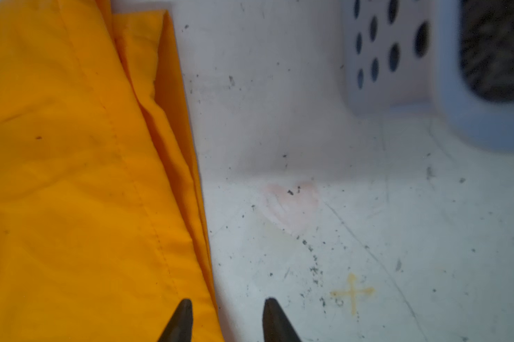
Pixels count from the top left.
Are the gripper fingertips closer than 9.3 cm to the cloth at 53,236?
no
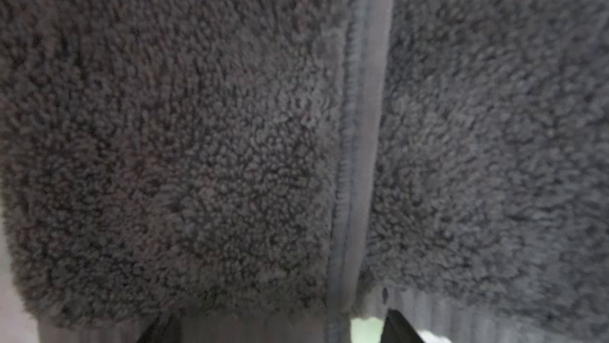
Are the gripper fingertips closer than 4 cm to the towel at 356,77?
no
